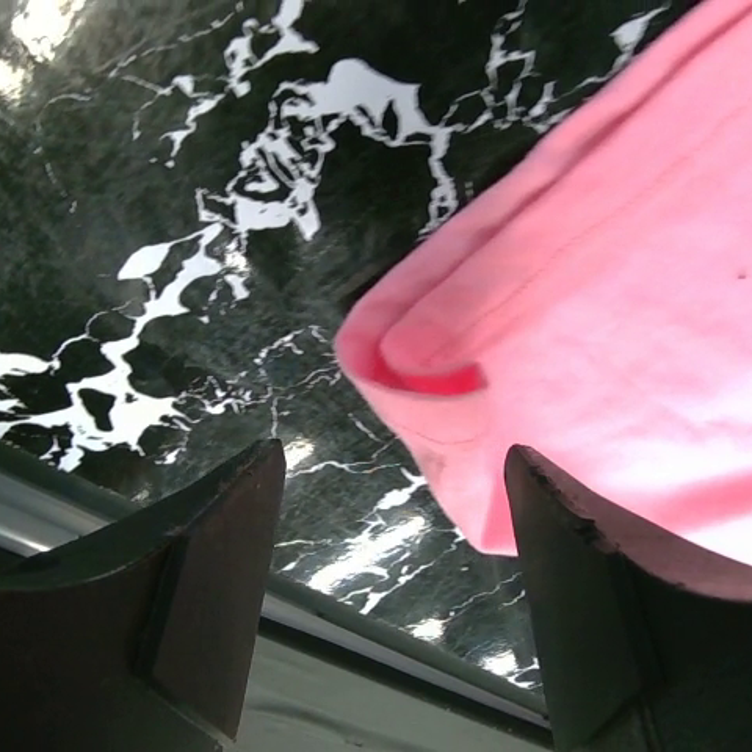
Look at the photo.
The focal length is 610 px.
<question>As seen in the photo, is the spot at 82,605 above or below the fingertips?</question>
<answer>In the photo, the spot at 82,605 is below the fingertips.</answer>
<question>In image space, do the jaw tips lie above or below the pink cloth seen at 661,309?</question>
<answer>In the photo, the jaw tips are below the pink cloth seen at 661,309.</answer>
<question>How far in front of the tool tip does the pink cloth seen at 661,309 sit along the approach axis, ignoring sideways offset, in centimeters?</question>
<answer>The pink cloth seen at 661,309 lies ahead of the gripper tips, along the gripper axis, by 4.5 cm.</answer>
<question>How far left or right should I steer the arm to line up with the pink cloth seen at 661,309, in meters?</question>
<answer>The side offset from the fingertips to the pink cloth seen at 661,309 works out to 0.075 m to the right.</answer>
